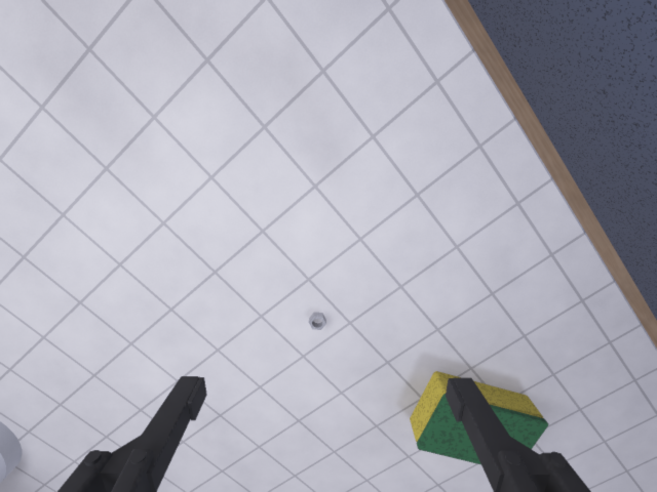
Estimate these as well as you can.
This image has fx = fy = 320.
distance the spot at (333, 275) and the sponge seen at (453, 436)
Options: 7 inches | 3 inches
7 inches
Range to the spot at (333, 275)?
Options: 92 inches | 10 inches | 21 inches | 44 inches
10 inches
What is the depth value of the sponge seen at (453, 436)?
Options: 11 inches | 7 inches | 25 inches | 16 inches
11 inches
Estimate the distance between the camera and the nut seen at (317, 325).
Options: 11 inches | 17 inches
11 inches
